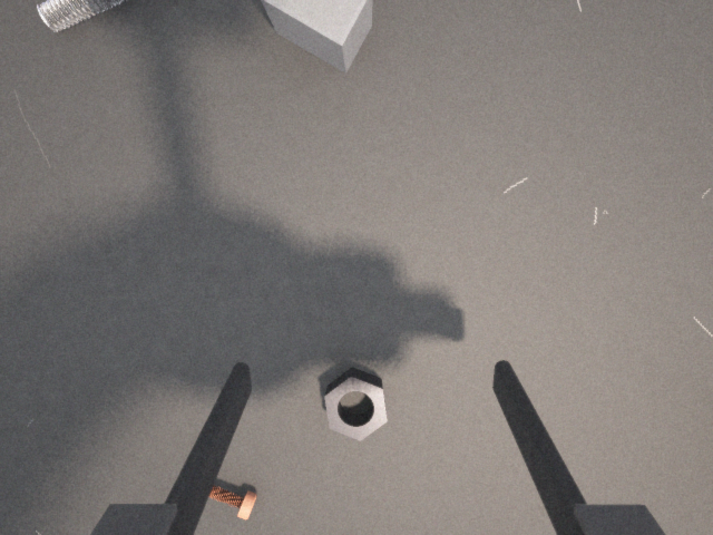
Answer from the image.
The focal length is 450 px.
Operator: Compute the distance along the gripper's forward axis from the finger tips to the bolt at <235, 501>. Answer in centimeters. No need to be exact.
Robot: 1 centimeter
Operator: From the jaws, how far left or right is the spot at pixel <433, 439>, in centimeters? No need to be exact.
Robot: right 3 centimeters
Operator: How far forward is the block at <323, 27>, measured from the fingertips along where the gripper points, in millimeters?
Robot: 35 millimeters
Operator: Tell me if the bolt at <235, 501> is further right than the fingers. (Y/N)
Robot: N
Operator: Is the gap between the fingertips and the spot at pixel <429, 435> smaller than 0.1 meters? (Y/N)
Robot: Y
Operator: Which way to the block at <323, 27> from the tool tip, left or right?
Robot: left
